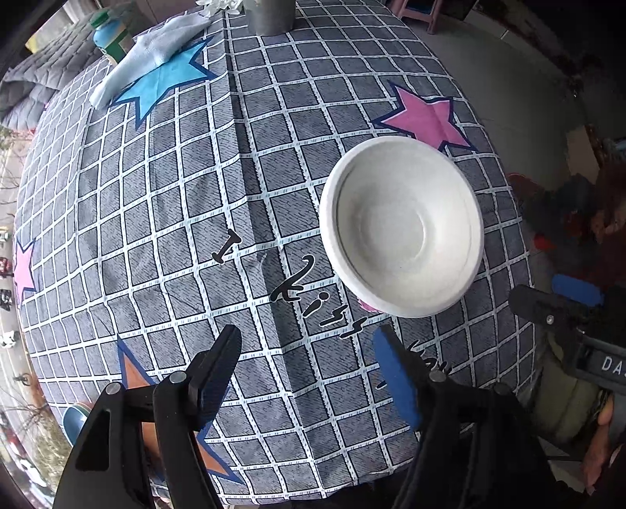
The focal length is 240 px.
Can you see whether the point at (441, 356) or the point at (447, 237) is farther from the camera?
point at (441, 356)

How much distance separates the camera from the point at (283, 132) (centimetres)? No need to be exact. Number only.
24

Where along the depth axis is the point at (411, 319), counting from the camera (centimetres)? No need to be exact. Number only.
24

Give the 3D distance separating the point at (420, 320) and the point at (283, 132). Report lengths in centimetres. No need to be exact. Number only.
26

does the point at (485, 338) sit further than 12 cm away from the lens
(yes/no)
yes

